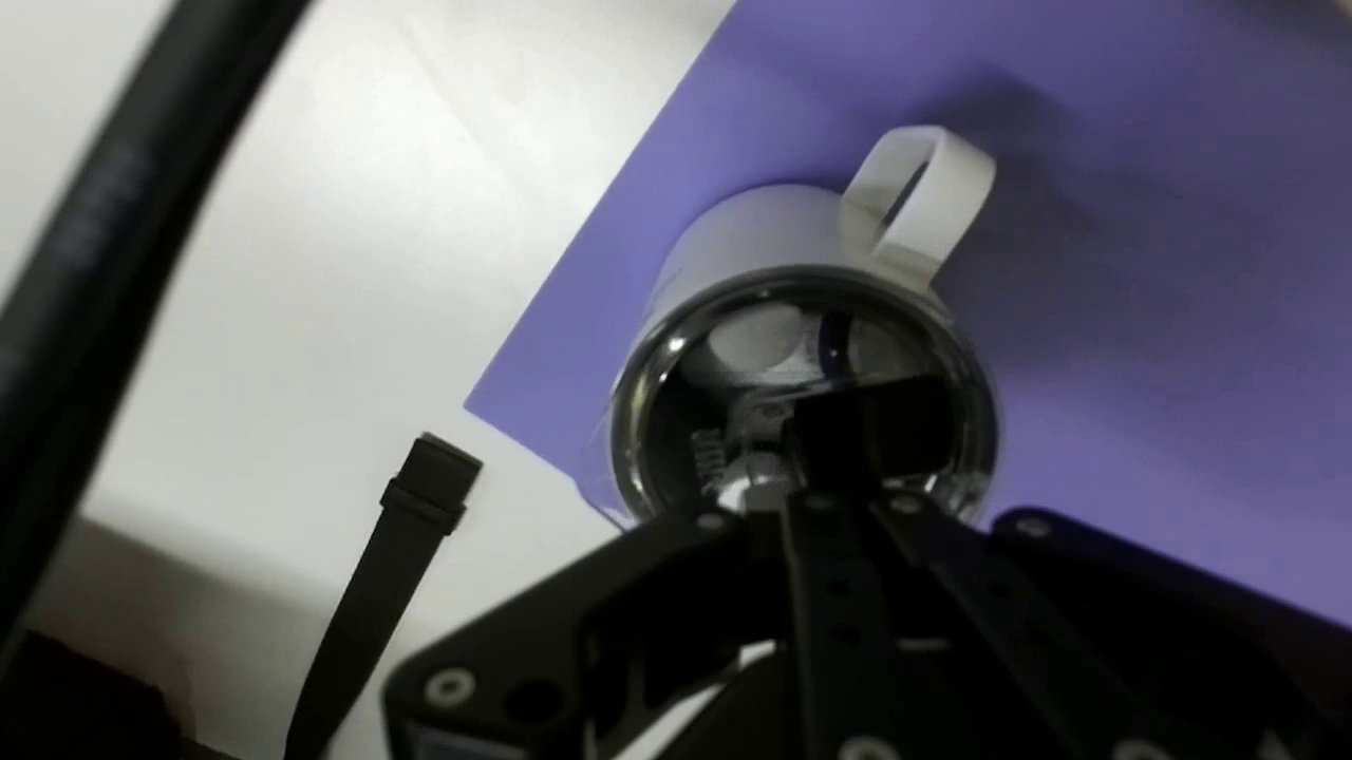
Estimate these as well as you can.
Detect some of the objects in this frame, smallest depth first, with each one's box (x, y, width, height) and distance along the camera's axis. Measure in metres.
1. white metal mug: [579, 126, 416, 401], 0.168 m
2. purple paper sheet: [467, 0, 885, 622], 0.246 m
3. black strap: [284, 433, 198, 327], 0.302 m

